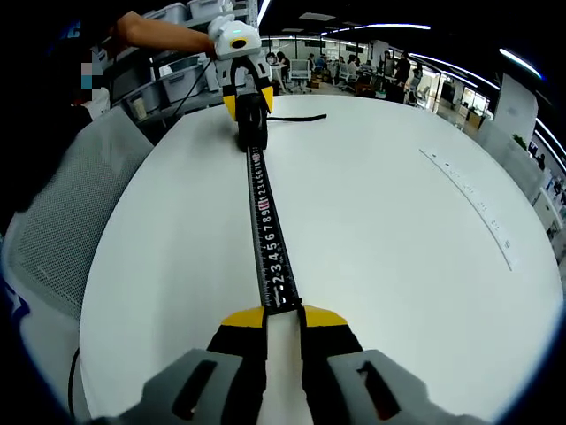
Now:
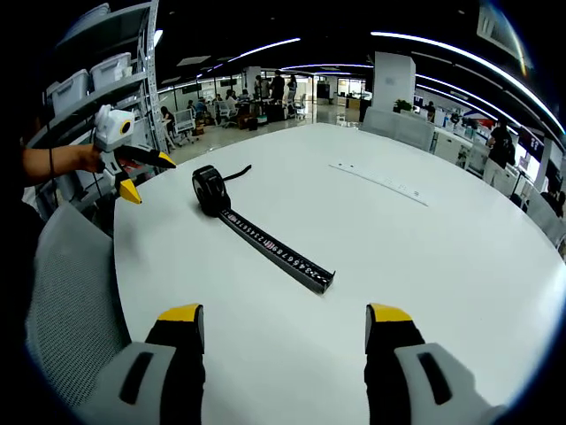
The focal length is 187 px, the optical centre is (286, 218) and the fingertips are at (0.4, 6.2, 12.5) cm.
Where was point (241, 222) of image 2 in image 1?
[259, 165]
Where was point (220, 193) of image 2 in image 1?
[256, 125]
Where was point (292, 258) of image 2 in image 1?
[268, 229]
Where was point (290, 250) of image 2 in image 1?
[276, 219]
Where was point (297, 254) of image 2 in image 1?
[279, 227]
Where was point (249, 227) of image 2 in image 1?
[262, 173]
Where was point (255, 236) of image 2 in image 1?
[258, 187]
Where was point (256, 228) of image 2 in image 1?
[266, 178]
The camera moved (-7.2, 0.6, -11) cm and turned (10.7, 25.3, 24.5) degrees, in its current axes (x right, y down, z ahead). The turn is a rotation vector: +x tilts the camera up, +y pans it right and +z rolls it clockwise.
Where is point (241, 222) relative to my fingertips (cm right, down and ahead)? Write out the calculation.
In image 1: (259, 165)
Lens distortion: small
With the camera's turn undone = (259, 165) rotated by (-10.7, -25.3, -24.5) degrees = (150, 232)
Shift in x = 150 - 241 = -91 px
Pixels from centre = 150 - 286 = -136 px
Depth = (focal length * move right - pixels from centre * move ahead) / shift = (187 * (-7.2) - (-136) * (-11)) / (-91) = (-1346.4 - 1496) / (-91) = -2842.4 / (-91) = 31.2 cm
Right of the camera = (x - centre x) * depth / focal length = (241 - 286) * 31.2 / 187 = -7.5 cm
Down from the camera = (y - centre y) * depth / focal length = (222 - 218) * 31.2 / 187 = 0.7 cm
Offset = (right, down, depth) - fingertips = (-7.5, 0.7, 31.2) - (0.4, 6.2, 12.5) = (-7.9, -5.5, 18.7) cm
Is that point where the fingertips would close? no
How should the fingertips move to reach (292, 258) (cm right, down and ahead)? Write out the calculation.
In image 1: (268, 229)
Lens distortion: small
With the camera's turn undone = (268, 229) rotated by (-10.7, -25.3, -24.5) degrees = (191, 296)
Shift in x = 191 - 292 = -101 px
Pixels from centre = 191 - 286 = -95 px
Depth = (focal length * move right - pixels from centre * move ahead) / shift = (187 * (-7.2) - (-95) * (-11)) / (-101) = (-1346.4 - 1045) / (-101) = -2391.4 / (-101) = 23.7 cm
Right of the camera = (x - centre x) * depth / focal length = (292 - 286) * 23.7 / 187 = 0.8 cm
Down from the camera = (y - centre y) * depth / focal length = (258 - 218) * 23.7 / 187 = 5.1 cm
Offset = (right, down, depth) - fingertips = (0.8, 5.1, 23.7) - (0.4, 6.2, 12.5) = (0.4, -1.1, 11.2) cm
Is that point where the fingertips would close? no
